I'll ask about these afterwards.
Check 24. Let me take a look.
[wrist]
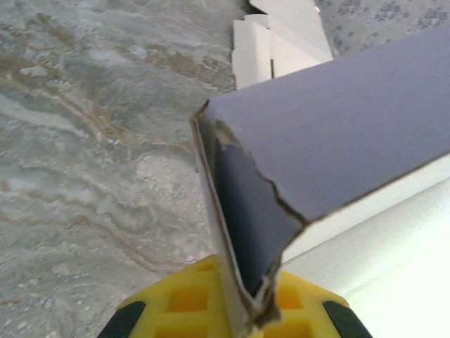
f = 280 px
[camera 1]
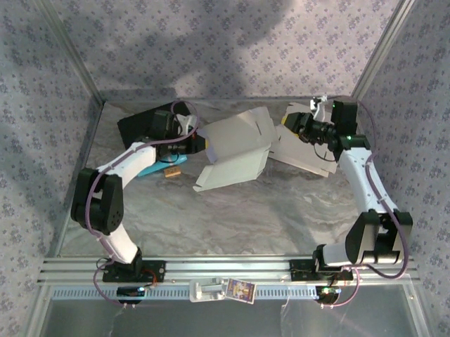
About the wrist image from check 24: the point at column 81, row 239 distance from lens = 196 millimetres.
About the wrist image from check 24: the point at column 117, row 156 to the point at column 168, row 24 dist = 165 millimetres.
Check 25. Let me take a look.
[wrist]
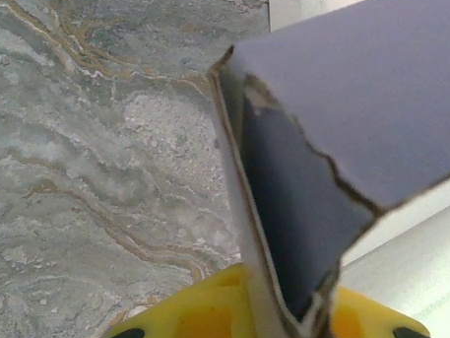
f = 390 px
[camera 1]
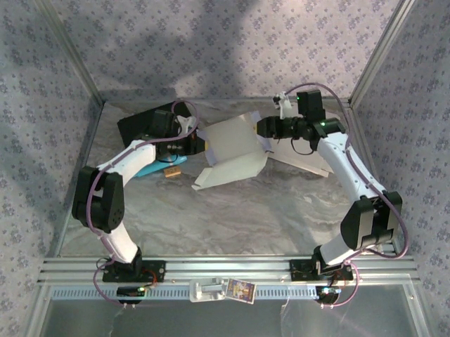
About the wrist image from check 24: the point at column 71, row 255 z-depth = 189 millimetres.
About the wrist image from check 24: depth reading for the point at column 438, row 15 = 544 millimetres.
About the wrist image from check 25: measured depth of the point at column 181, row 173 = 252 millimetres.
